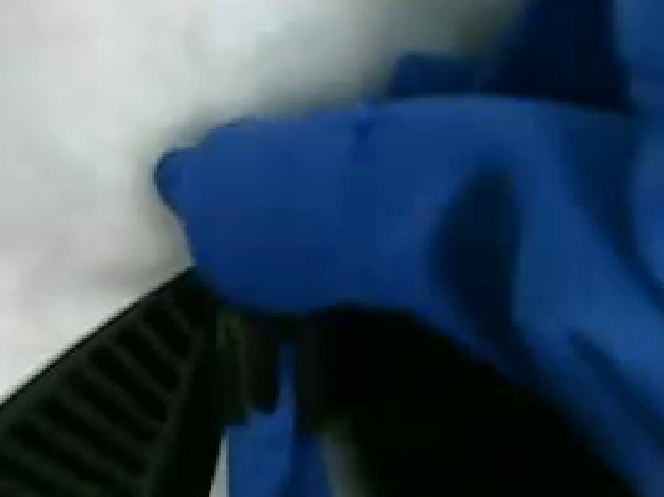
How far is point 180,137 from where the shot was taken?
13.5 centimetres

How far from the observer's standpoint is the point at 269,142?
115mm

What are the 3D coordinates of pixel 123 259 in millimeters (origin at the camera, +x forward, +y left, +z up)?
(147, 27, -1)

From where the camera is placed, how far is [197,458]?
112mm

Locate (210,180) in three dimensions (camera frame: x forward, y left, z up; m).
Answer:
(0.119, 0.013, 0.007)

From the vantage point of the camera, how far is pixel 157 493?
0.097 m

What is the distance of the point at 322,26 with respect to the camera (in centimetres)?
12.5

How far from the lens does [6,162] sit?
5.47 inches

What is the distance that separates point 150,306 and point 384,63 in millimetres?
38

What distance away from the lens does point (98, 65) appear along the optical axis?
0.426ft

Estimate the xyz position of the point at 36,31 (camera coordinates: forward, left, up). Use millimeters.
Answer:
(128, 34, 25)

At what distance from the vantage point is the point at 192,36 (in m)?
0.127

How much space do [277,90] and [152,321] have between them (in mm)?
31

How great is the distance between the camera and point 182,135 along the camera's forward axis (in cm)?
13.5
